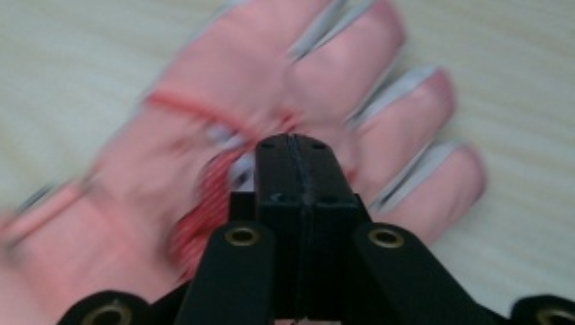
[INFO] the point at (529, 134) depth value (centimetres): 18
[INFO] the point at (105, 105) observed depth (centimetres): 17
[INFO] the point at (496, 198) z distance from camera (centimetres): 17
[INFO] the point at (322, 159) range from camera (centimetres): 10
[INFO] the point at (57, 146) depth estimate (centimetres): 16
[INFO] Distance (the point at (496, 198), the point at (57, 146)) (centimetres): 17
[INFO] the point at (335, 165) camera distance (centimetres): 10
